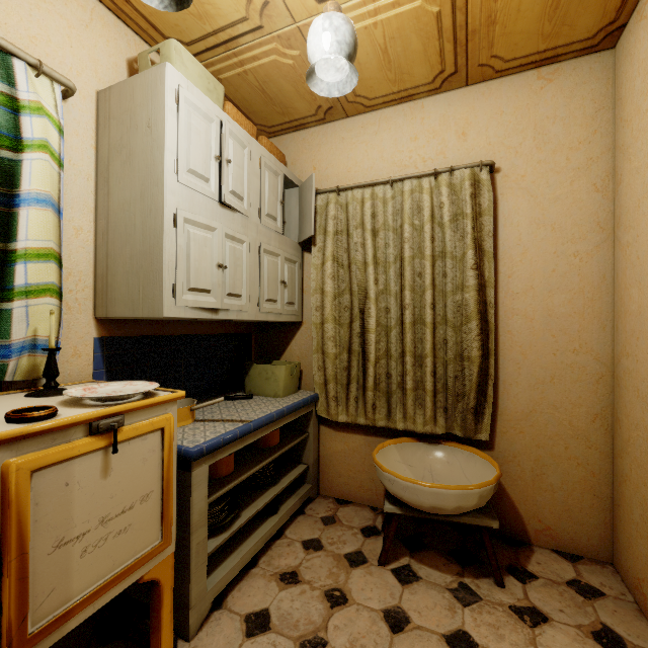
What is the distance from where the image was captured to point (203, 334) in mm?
2248

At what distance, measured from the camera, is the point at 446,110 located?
221 cm

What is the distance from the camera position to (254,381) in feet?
7.77

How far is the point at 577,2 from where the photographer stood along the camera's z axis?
159cm

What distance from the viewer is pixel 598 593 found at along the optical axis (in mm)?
1618

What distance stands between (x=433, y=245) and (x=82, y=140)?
1991 mm

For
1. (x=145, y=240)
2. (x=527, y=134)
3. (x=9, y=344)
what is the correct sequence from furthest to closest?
1. (x=527, y=134)
2. (x=145, y=240)
3. (x=9, y=344)

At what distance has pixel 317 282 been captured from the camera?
8.07 ft

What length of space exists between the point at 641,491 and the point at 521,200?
1.66m

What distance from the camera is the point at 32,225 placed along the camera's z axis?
1260 millimetres

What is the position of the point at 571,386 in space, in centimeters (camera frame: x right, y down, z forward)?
(146, 37, 191)

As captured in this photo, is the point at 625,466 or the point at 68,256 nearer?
the point at 68,256

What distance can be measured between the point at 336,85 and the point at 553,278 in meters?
1.63

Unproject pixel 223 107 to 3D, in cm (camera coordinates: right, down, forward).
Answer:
(-61, -130, 195)

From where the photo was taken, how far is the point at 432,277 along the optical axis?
212cm

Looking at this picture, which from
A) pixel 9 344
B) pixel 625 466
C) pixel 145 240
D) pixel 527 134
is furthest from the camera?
pixel 527 134

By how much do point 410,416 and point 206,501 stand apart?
4.41 ft

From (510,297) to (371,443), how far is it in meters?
1.39

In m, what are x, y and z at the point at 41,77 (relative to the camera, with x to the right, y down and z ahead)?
(-1.15, -1.00, 1.32)

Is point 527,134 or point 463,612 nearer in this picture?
point 463,612

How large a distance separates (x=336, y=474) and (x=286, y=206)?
214 centimetres

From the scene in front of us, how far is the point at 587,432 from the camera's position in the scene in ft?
6.17
